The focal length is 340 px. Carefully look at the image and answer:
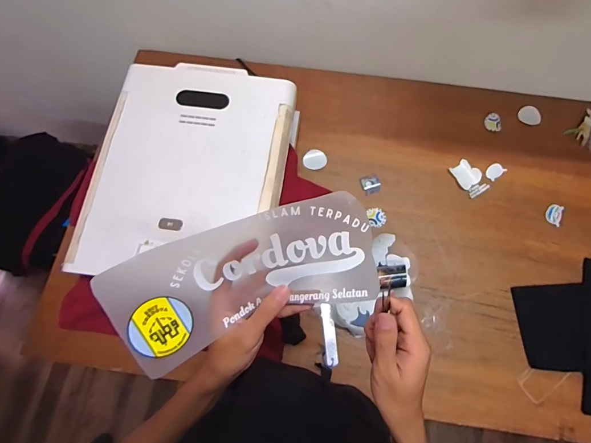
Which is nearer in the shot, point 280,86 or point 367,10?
point 280,86

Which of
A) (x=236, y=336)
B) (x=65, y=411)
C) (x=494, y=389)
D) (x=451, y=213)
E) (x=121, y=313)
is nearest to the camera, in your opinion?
(x=121, y=313)

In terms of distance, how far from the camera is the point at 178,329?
12.54 inches

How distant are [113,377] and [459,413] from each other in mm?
1426

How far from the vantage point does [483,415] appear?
0.714 meters

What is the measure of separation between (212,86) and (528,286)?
35.40 inches

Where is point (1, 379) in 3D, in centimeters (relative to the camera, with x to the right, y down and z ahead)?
(-124.9, 67.5, 151.5)

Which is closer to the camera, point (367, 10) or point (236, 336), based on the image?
point (236, 336)

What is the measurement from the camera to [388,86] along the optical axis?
3.300 ft

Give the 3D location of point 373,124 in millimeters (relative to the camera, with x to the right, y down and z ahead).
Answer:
(225, -280, 953)

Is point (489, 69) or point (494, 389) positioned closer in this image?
point (494, 389)

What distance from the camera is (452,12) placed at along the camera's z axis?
866 mm

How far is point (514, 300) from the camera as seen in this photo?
783 mm

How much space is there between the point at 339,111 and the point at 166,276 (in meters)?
0.799

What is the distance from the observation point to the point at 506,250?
81.5 cm

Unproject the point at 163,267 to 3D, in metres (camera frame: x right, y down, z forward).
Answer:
(-0.116, 0.041, 0.305)

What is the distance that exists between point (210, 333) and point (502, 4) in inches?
40.18

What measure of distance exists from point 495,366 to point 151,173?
0.890m

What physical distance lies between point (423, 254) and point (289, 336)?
0.384 m

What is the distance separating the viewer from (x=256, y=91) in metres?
0.776

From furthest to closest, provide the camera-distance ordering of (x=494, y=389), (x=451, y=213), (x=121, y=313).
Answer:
(x=451, y=213), (x=494, y=389), (x=121, y=313)

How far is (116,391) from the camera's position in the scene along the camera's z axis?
1.505 meters

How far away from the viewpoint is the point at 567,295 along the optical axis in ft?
2.510
